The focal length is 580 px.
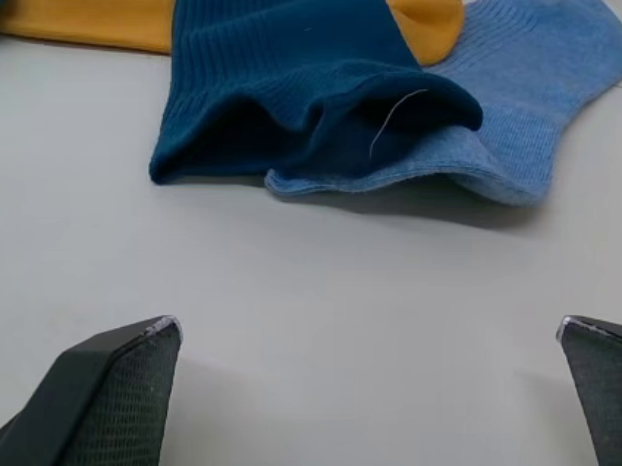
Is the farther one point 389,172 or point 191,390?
point 389,172

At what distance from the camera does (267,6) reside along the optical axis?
248mm

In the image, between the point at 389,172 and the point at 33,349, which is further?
the point at 389,172

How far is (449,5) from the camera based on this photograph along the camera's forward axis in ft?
0.796

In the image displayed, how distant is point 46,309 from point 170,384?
1.46 inches

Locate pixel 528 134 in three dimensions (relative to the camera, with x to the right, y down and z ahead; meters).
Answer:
(0.068, -0.031, 0.180)

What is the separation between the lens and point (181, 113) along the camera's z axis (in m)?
0.170

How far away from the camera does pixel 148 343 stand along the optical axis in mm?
88

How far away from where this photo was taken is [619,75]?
9.47 inches

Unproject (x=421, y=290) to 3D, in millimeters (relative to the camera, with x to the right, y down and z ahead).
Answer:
(26, 14, 134)

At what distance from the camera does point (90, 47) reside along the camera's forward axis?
0.219 m

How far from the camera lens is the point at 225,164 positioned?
0.160 m

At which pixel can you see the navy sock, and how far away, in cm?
[298, 74], 15.4 cm

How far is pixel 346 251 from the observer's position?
0.143 meters

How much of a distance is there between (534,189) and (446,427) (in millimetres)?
80

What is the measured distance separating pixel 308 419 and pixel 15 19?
194mm

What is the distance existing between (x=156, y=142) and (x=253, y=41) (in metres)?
0.058

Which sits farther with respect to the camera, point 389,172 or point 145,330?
point 389,172
